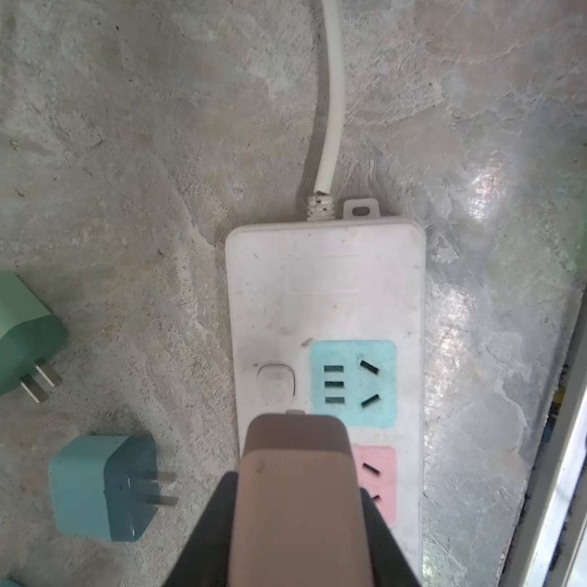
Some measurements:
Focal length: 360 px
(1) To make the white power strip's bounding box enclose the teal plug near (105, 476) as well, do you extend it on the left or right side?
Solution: left
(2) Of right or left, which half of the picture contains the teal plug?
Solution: left
